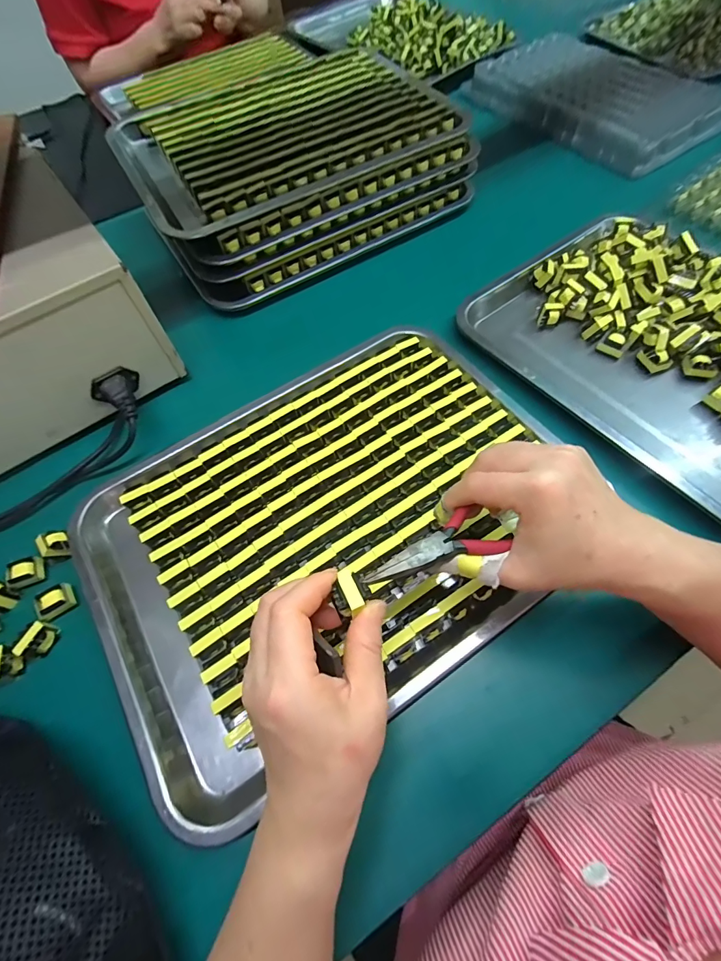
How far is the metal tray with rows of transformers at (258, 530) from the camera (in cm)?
34.8
